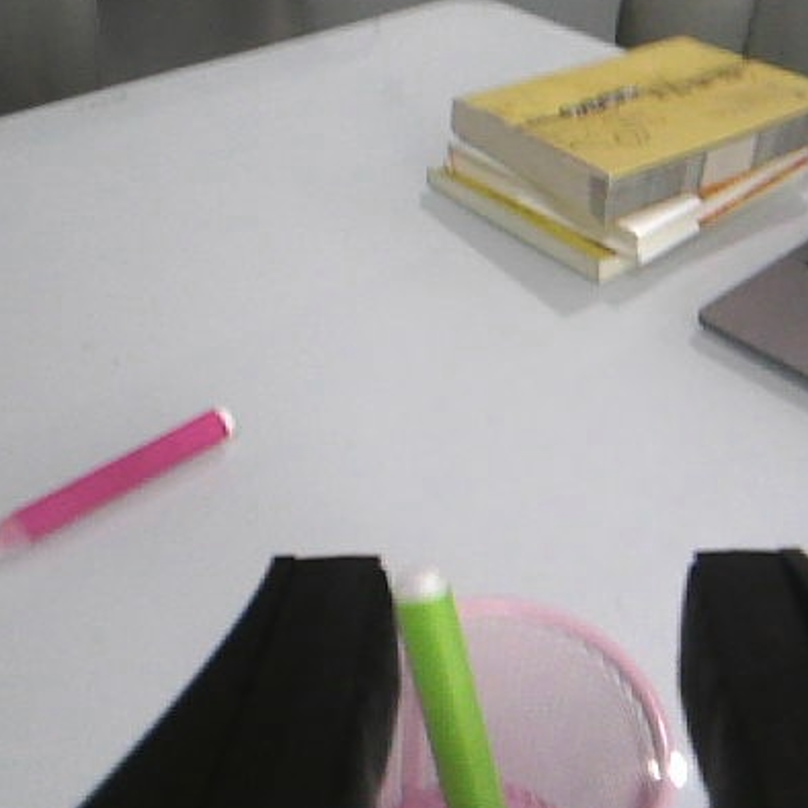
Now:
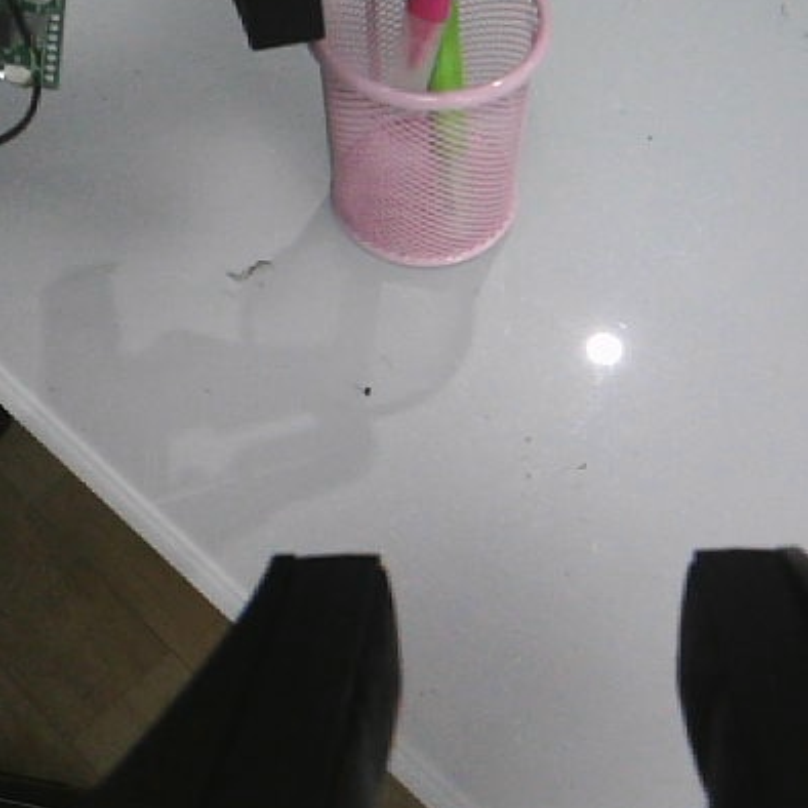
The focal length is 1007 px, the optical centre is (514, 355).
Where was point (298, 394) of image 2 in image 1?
out of view
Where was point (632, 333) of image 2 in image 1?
out of view
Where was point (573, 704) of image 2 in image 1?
out of view
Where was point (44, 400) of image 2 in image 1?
out of view
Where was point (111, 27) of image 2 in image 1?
[85, 646]
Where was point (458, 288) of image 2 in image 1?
out of view
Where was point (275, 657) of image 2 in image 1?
on the gripper
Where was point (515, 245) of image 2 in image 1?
out of view
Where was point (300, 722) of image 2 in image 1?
on the gripper
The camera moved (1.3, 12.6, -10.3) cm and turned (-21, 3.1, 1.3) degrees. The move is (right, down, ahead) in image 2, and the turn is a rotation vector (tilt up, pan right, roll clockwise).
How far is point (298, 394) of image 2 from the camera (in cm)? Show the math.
In image 1: out of view, so can't triangulate
Depth ≈ 39.0 cm
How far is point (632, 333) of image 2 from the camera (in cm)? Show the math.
In image 1: out of view, so can't triangulate
Depth ≈ 41.7 cm
